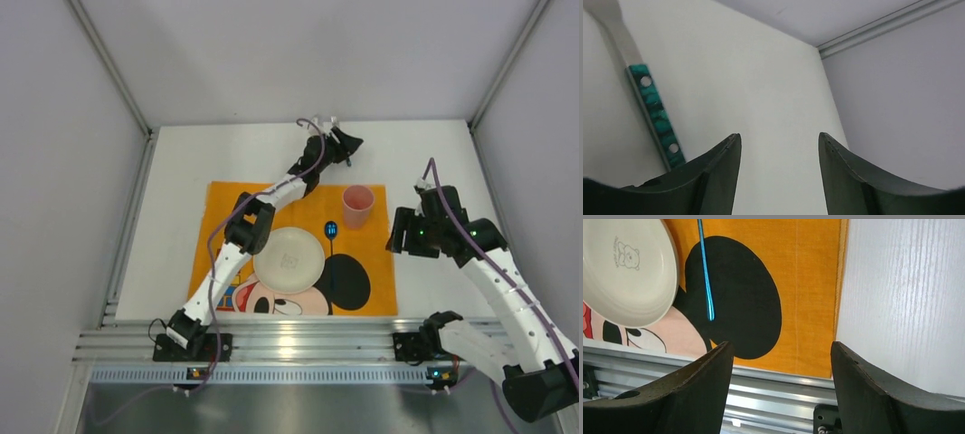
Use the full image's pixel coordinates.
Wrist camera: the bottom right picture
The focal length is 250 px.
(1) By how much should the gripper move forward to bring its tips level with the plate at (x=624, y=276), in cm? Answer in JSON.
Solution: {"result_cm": 18.7}
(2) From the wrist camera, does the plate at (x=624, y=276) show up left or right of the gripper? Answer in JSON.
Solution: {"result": "left"}
